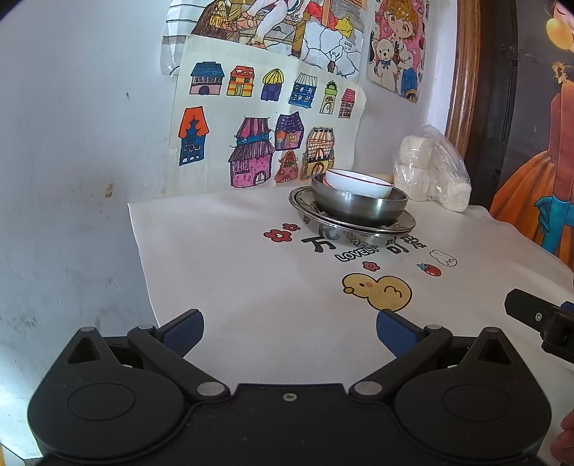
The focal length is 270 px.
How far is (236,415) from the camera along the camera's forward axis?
4.9 centimetres

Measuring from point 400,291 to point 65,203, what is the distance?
391 millimetres

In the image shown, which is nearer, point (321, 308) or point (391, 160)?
point (321, 308)

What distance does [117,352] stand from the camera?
0.075 meters

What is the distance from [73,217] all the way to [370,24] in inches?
24.05

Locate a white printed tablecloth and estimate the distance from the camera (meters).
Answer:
[252,293], 0.203 meters

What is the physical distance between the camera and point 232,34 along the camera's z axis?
0.269 m

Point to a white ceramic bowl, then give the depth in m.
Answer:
(357, 183), 0.283 m

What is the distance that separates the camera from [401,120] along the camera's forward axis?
579mm

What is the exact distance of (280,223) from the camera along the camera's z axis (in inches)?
12.75

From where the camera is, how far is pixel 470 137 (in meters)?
0.587

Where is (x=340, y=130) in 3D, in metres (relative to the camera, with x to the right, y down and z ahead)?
(0.098, -0.224, 0.472)

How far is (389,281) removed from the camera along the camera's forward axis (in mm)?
244

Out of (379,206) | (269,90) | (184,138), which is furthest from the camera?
(269,90)

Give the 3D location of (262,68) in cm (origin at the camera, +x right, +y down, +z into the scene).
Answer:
(-3.9, -25.6, 32.1)

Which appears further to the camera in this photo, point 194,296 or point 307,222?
point 307,222

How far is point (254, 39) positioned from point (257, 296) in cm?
34.1

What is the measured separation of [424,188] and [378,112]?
7.73 inches

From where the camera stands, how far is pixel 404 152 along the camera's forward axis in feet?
1.666

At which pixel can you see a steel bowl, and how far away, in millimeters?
[358, 208], 280 millimeters
